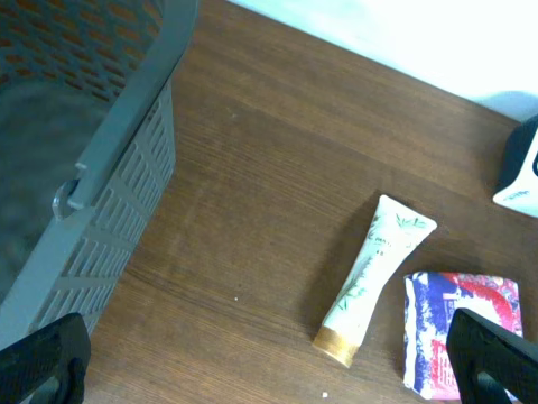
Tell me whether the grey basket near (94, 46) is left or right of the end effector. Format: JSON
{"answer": "left"}
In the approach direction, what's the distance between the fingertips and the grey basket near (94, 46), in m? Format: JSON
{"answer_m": 0.316}
